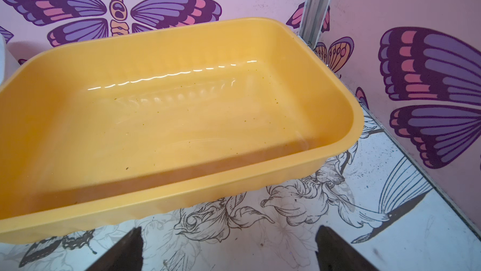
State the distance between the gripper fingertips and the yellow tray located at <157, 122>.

19.7 cm from the fingertips.

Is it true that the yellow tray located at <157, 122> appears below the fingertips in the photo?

No.

